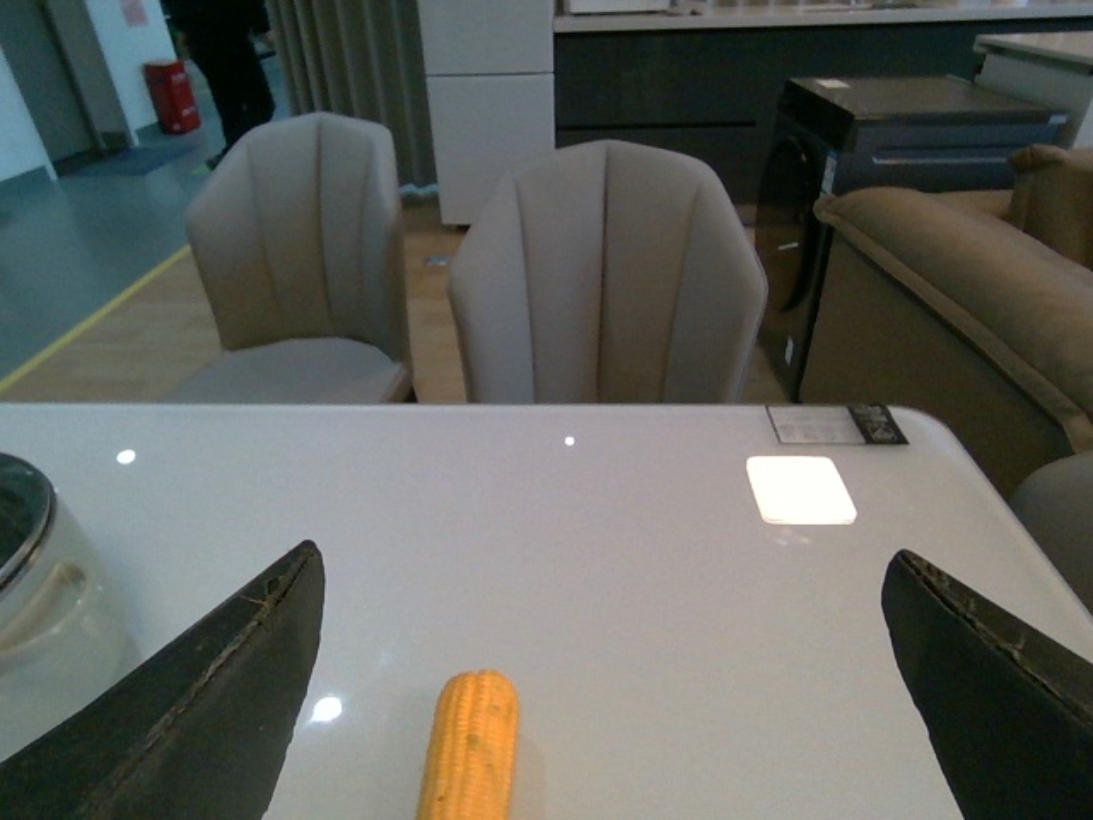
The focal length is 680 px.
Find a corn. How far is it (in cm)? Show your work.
Location: (470, 745)
Opposite edges: (431, 741), (516, 752)
Span in pixels = sqrt((516 - 431)^2 + (752 - 741)^2) = 86 px
Physical span: about 4.8 cm
Depth = focal length * physical span / span in pixels = 680 * 4.8 / 86 = 38.0 cm
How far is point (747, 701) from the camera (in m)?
0.47
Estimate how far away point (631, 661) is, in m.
0.49
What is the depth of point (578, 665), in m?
0.49
